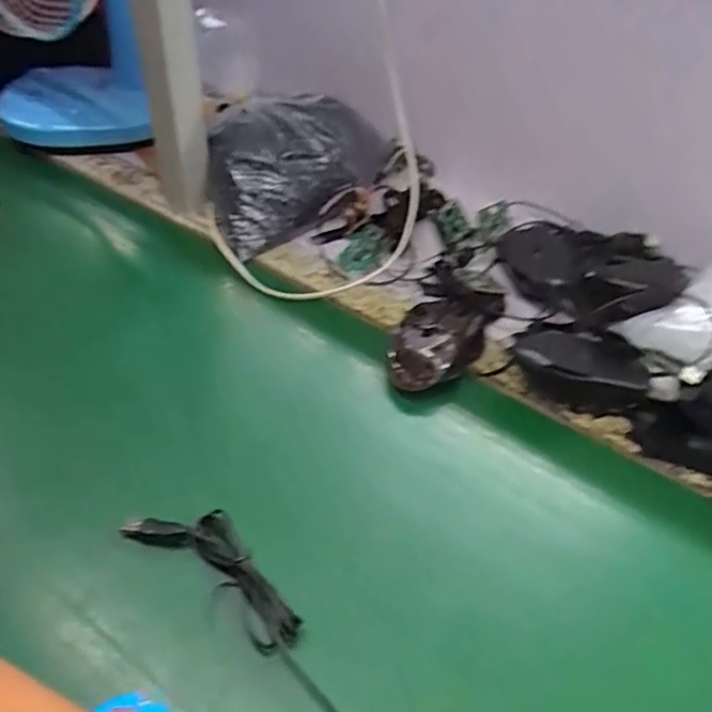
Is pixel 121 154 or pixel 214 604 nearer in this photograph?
pixel 214 604

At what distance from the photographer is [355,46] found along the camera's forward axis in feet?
2.116

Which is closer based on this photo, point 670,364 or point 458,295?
point 670,364

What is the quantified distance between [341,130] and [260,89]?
106 mm

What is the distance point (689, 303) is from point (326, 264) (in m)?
0.342

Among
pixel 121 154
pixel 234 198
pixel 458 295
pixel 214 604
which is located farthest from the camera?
pixel 121 154

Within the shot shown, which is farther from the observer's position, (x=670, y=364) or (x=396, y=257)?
(x=396, y=257)

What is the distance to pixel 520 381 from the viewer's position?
0.538 meters

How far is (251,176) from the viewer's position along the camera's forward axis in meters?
0.640

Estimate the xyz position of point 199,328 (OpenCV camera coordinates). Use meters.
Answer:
(-0.154, -0.027, 0.614)

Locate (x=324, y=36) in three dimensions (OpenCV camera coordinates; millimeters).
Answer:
(-30, -306, 598)

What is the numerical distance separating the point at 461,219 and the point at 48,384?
0.477 meters

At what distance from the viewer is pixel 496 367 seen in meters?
0.551

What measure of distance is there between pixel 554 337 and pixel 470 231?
0.215 metres

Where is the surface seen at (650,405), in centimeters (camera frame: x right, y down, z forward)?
(24.5, 4.1, 51.9)

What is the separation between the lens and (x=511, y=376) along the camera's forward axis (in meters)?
0.541

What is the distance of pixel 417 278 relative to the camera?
2.045 ft

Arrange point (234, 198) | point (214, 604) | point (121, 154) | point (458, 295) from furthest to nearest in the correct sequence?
point (121, 154) → point (234, 198) → point (458, 295) → point (214, 604)

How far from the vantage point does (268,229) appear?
645 millimetres

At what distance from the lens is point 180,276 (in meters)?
0.654

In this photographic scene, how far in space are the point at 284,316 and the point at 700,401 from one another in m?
0.365

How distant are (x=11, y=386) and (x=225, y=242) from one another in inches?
10.64

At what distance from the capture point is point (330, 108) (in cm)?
71.3
